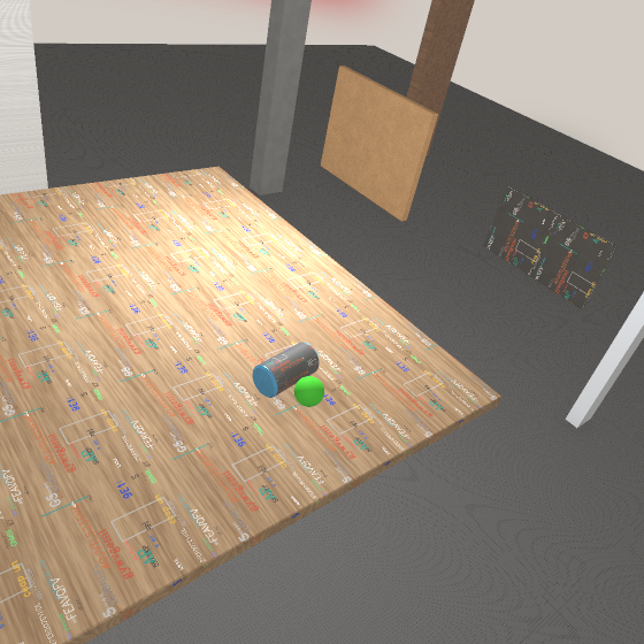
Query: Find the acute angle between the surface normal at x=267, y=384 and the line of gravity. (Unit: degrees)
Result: 89
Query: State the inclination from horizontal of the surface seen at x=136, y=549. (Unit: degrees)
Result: 0
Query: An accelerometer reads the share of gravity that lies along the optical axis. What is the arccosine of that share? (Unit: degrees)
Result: 53
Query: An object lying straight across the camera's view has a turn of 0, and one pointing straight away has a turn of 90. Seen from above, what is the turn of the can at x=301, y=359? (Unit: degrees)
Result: 47
